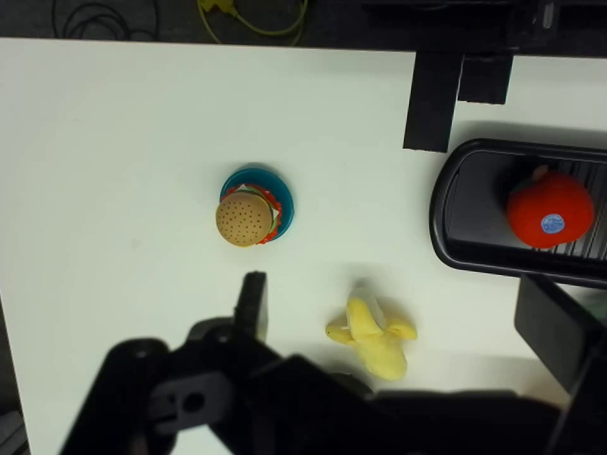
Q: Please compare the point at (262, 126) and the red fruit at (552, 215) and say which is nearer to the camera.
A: The red fruit at (552, 215).
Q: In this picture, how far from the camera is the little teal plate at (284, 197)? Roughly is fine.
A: 59 cm.
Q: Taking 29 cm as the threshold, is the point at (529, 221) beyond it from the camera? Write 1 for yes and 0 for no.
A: 1
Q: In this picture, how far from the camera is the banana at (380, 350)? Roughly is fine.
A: 57 cm.
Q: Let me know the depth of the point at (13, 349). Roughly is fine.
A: 81 cm.
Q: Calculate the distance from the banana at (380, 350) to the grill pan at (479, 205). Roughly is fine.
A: 21 cm.
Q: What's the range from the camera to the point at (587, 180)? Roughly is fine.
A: 51 cm.
